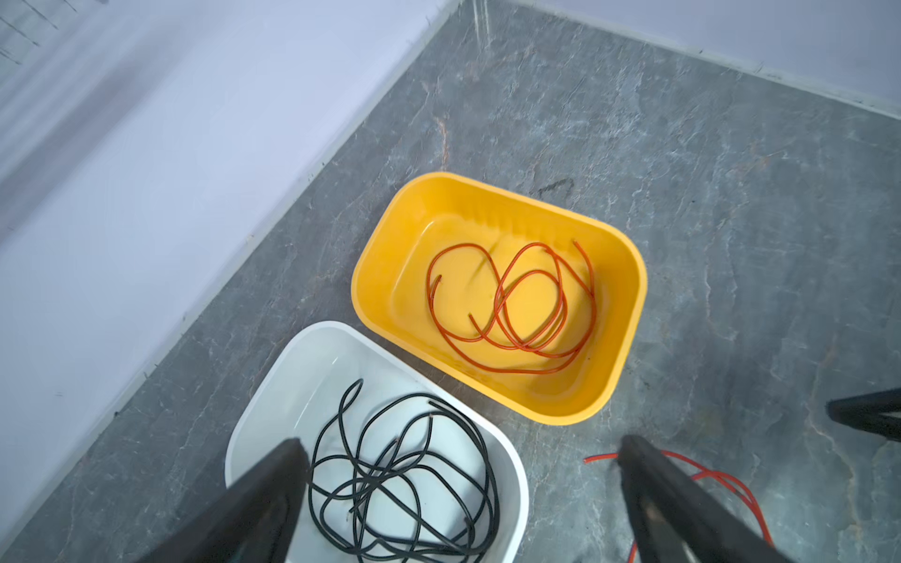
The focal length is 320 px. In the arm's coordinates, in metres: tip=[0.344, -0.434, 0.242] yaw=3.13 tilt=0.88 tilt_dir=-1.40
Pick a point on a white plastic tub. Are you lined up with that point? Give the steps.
White plastic tub: at (330, 354)
Going straight down, the gripper lands at: (499, 435)
Error right in the picture ~ -0.177 m
Error up in the picture ~ 0.071 m
Picture right, in the arm's axes = (cos(yaw), sin(yaw)) = (cos(3.13), sin(3.13)) = (-1.000, 0.012)
Picture up, in the arm's axes = (-sin(yaw), cos(yaw)) = (-0.012, -1.000)
Move = error right * picture right + error up * picture up = -0.177 * (-1.000, 0.012) + 0.071 * (-0.012, -1.000) = (0.176, -0.073) m
Target = tip + move = (0.344, -0.434) + (0.176, -0.073) = (0.520, -0.507) m
Distance to move = sqrt(0.176**2 + (-0.073)**2) = 0.191 m
Lined up (within 0.02 m)? 0.191 >= 0.02, so no
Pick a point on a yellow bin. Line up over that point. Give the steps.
Yellow bin: at (446, 209)
Going straight down, the gripper lands at: (499, 435)
Error right in the picture ~ -0.051 m
Error up in the picture ~ 0.218 m
Picture right, in the arm's axes = (cos(yaw), sin(yaw)) = (cos(3.13), sin(3.13)) = (-1.000, 0.012)
Picture up, in the arm's axes = (-sin(yaw), cos(yaw)) = (-0.012, -1.000)
Move = error right * picture right + error up * picture up = -0.051 * (-1.000, 0.012) + 0.218 * (-0.012, -1.000) = (0.048, -0.219) m
Target = tip + move = (0.344, -0.434) + (0.048, -0.219) = (0.392, -0.653) m
Distance to move = sqrt(0.048**2 + (-0.219)**2) = 0.224 m
Lined up before the move (within 0.02 m)? 0.224 >= 0.02, so no
